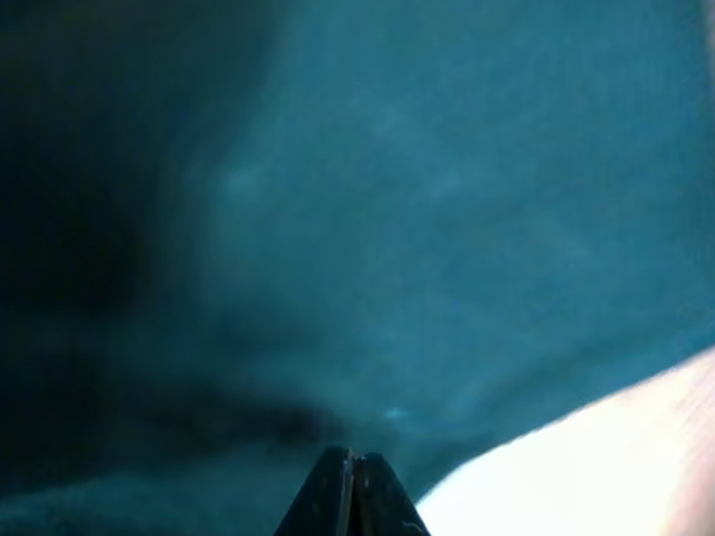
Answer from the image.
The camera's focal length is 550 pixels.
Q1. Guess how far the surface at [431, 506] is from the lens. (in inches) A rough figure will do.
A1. 7 in from the camera.

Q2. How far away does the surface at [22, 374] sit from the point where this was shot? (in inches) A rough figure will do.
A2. Close to 4 in.

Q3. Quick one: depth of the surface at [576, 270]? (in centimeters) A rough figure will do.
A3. Looks like 17 cm.

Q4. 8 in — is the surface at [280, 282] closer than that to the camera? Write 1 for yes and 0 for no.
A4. 1

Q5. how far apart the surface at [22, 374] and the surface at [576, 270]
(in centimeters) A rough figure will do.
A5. Roughly 15 cm in a straight line.

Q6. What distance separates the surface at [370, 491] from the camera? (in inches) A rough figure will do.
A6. 3 in or so.

